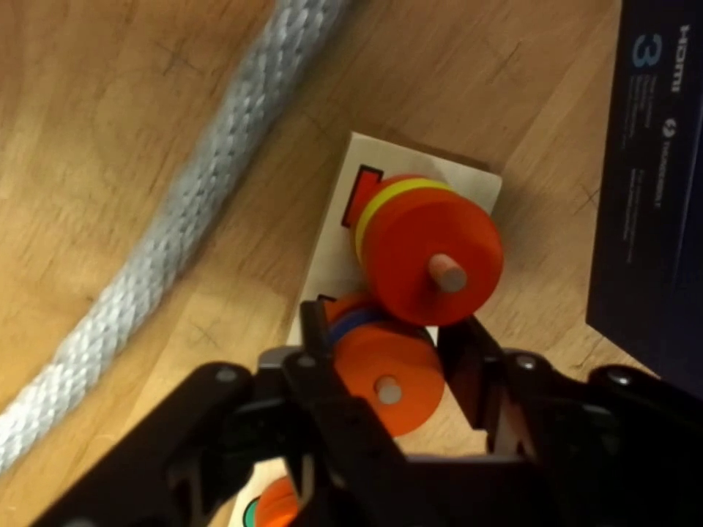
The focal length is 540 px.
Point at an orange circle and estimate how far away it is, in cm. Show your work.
Location: (427, 224)
Edges: (363, 256), (502, 256)
Size in pixels = 502 - 363 = 139 px
Actual size ≈ 3.9 cm
Depth = focal length × actual size / size in pixels = 540 × 3.9 / 139 = 15.2 cm
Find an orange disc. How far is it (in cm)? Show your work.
Location: (388, 367)
Edges: (354, 329), (433, 412)
Size in pixels = √((433 - 354)² + (412 - 329)²) = 115 px
Actual size ≈ 3.5 cm
Depth = focal length × actual size / size in pixels = 540 × 3.5 / 115 = 16.4 cm
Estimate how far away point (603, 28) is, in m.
0.177
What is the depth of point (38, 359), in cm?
20.7
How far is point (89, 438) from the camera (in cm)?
22.0
